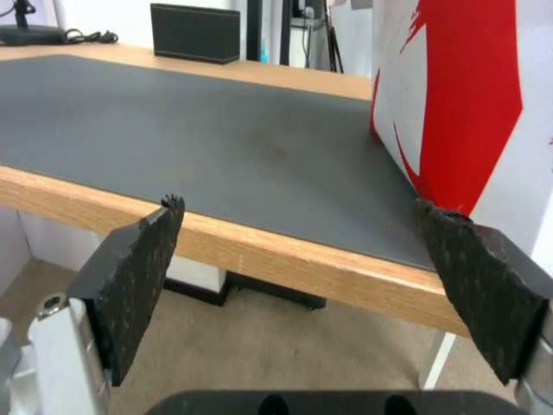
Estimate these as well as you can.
pixel (198, 188) depth from viewpoint: 261 millimeters
pixel (26, 387) camera distance: 63 millimeters
pixel (170, 57) observed depth: 744 millimeters
more remote of pixel (390, 123) and pixel (275, 162): pixel (275, 162)
